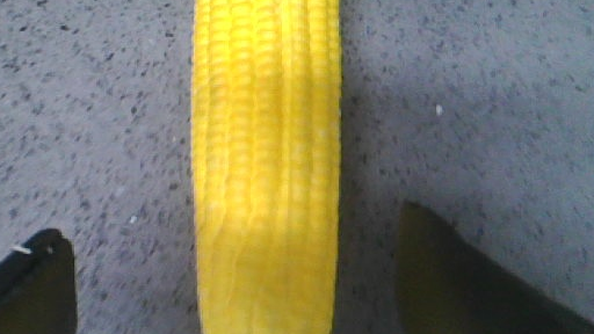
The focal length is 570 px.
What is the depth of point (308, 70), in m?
0.177
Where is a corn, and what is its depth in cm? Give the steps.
Pixel: (267, 36)
Opposite edges: (192, 144), (339, 144)
Apparent size = 339 - 192 = 147 px
True size ≈ 4.6 cm
Depth = focal length × true size / apparent size = 570 × 4.6 / 147 = 17.8 cm
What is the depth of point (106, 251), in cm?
20.2
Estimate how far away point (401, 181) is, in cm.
21.3
